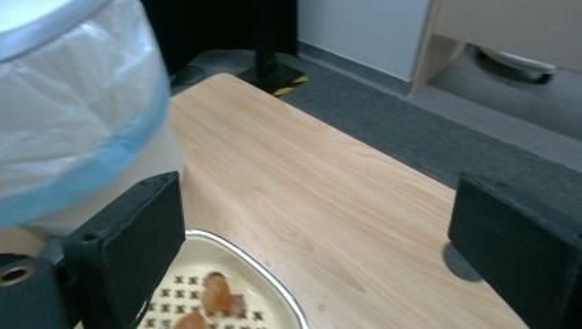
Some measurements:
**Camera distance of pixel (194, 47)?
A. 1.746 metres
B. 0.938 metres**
A

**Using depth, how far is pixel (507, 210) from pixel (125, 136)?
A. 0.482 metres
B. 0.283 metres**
B

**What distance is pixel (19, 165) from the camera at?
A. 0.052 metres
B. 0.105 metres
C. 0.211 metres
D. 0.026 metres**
C

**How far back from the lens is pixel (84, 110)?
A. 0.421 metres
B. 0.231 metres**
B

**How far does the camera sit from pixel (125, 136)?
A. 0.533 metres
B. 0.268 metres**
B

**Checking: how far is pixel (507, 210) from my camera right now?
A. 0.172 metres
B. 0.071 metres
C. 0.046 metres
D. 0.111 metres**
B

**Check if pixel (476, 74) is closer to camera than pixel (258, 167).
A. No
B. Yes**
A

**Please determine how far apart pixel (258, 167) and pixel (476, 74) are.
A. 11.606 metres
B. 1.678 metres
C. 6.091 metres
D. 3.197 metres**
B

